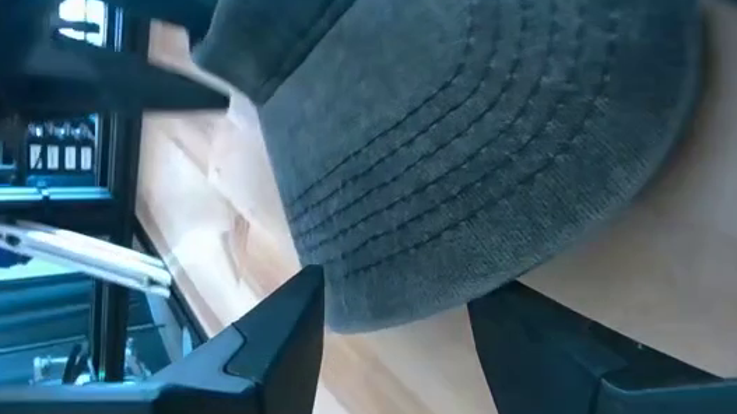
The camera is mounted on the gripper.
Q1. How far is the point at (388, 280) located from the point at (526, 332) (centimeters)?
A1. 4.4

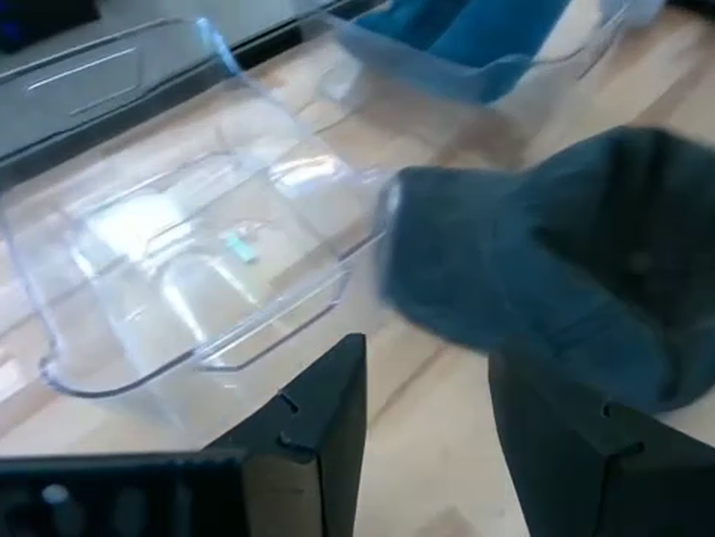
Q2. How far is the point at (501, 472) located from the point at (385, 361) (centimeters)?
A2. 9.1

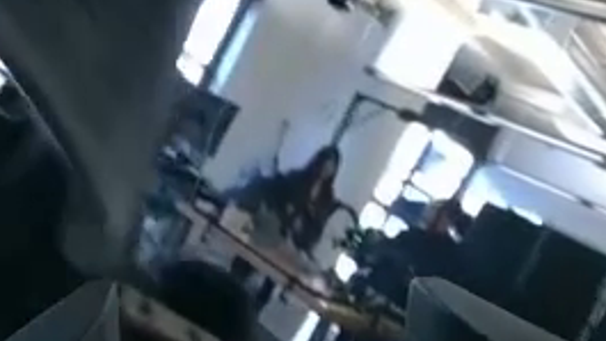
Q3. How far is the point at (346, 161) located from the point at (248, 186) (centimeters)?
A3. 60.5

